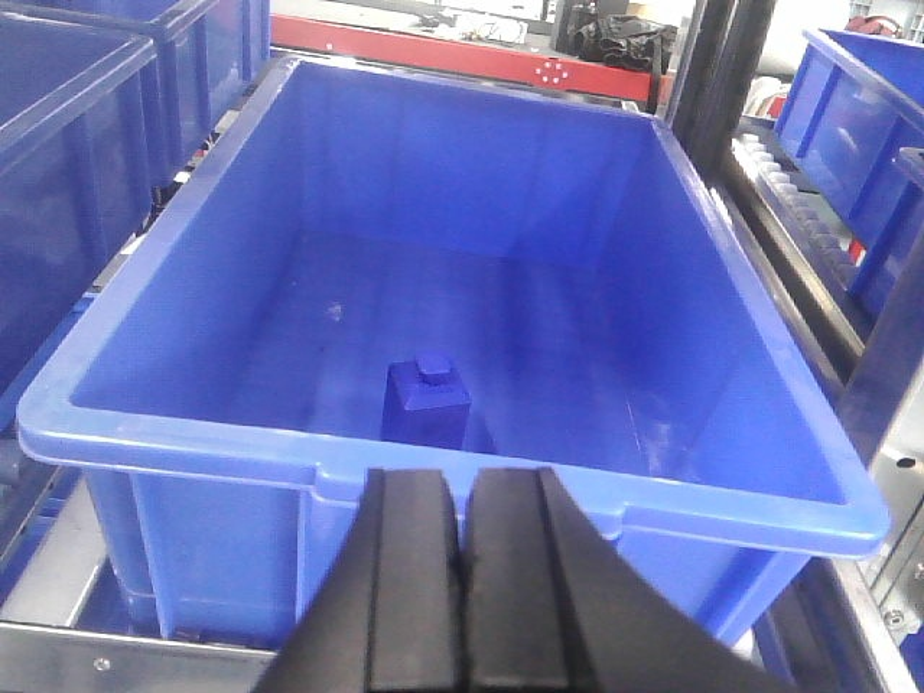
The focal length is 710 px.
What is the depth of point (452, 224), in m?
0.722
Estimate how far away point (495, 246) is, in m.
0.733
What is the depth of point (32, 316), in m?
0.523
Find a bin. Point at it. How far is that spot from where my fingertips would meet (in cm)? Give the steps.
Where the fingertips would meet: pixel (463, 498), depth ≈ 12.0 cm
Bin: pixel (188, 433), depth ≈ 28.0 cm
Ahead = object depth − fingertip depth = 28.0 − 12.0 = 16.0 cm
Right of the fingertips ≈ -10.8 cm
Down from the fingertips ≈ 1.4 cm
Total distance = √(ahead² + right² + down²) = √(16.0² + (-10.8)² + 1.4²) = 19.4 cm
